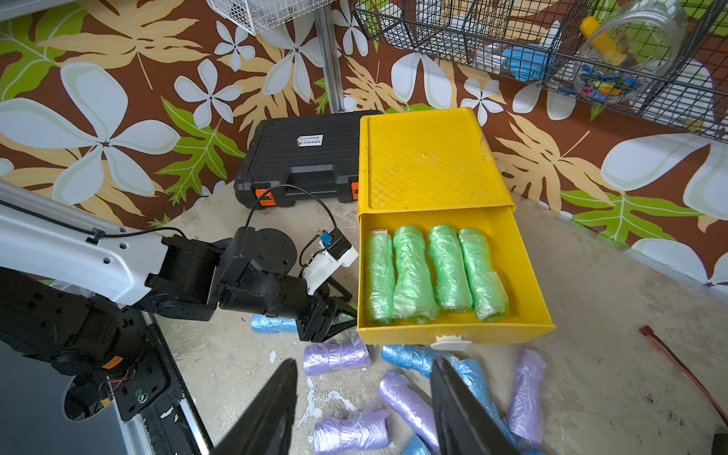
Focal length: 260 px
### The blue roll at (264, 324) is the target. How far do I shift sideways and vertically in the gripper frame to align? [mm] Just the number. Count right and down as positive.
-174, +253

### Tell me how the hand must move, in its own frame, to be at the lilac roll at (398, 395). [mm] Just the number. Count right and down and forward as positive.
+49, +276, +164

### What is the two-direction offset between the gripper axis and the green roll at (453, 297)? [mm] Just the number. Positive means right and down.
+99, +104

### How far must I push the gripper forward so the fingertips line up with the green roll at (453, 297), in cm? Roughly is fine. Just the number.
16

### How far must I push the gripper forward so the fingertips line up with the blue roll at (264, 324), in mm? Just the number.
263

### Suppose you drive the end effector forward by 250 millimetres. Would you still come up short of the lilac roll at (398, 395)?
nope

